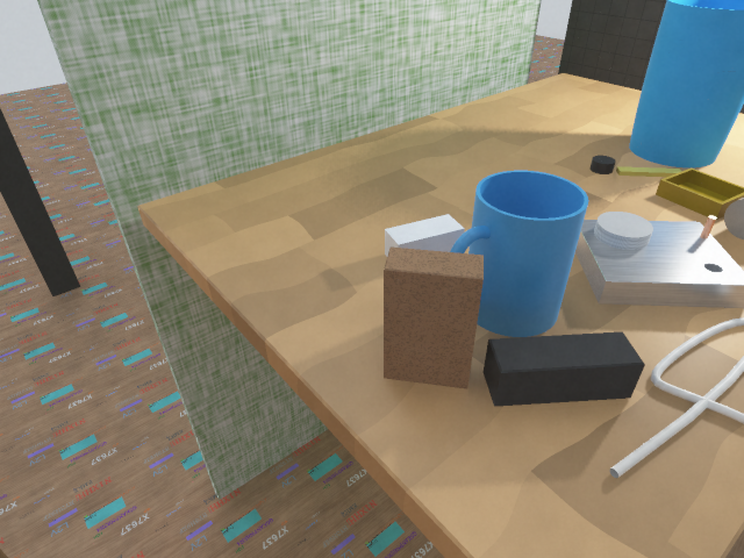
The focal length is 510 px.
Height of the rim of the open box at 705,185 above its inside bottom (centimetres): 1.7 cm
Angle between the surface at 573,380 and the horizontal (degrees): 90 degrees
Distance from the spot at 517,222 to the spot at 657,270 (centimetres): 18.1 cm
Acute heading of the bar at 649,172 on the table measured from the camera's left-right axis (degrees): 7 degrees
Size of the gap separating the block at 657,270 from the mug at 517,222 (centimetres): 3.9 cm
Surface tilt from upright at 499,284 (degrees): 0 degrees
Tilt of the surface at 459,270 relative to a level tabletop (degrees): 1 degree
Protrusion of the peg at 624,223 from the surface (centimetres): 1.4 cm
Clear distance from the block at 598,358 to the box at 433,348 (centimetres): 1.1 cm
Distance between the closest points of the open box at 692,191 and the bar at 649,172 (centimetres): 1.5 cm
